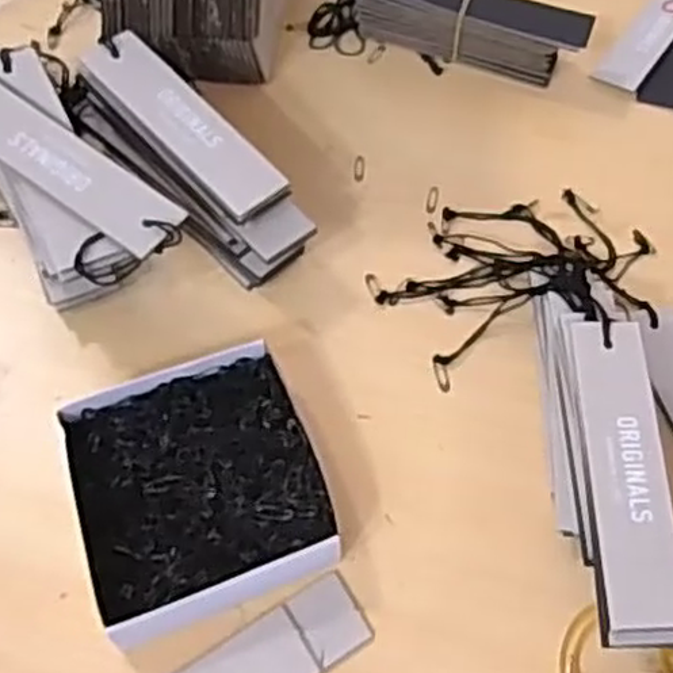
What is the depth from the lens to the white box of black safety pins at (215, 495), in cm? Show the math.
Edges: (79, 534), (315, 450)
Actual size parallel to the image plane ≈ 10.9 cm
Size in pixels = sqrt((315 - 79)^2 + (534 - 450)^2) = 251 px
Focal length ≈ 920 px
Depth = focal length * actual size / size in pixels = 920 * 10.9 / 251 = 40.0 cm
